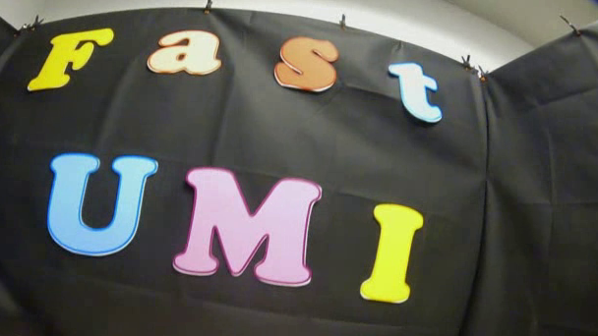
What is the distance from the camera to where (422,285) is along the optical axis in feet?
2.487

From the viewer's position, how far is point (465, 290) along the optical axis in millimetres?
779

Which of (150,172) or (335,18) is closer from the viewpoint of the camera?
(150,172)

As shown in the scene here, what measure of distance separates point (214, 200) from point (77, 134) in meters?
0.474

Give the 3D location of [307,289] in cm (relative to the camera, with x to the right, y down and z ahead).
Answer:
(2.6, 32.0, 70.2)

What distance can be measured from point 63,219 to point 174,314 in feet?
1.372

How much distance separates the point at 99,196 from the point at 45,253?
0.243 metres

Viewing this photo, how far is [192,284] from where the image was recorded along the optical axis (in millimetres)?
662

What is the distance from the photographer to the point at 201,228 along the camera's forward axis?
71.1 centimetres

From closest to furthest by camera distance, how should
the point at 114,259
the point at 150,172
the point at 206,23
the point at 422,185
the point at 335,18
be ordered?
1. the point at 114,259
2. the point at 150,172
3. the point at 422,185
4. the point at 206,23
5. the point at 335,18

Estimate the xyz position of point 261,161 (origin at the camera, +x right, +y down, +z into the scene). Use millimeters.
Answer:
(-92, -19, 798)

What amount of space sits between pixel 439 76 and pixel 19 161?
1394 millimetres

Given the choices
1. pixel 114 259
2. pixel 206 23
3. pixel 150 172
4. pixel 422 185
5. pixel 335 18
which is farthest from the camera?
pixel 335 18

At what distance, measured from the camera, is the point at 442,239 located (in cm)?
81.4

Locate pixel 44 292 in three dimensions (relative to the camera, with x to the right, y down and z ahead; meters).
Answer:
(-0.665, 0.334, 0.590)

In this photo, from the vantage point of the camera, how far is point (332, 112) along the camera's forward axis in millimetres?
895

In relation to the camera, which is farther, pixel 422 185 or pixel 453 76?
pixel 453 76

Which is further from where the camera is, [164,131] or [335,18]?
[335,18]

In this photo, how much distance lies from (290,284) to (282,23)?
94.3cm

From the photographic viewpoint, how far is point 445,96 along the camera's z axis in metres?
1.007

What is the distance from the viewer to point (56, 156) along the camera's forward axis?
28.68 inches

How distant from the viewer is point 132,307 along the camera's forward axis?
2.036 feet

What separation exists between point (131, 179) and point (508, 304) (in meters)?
1.109
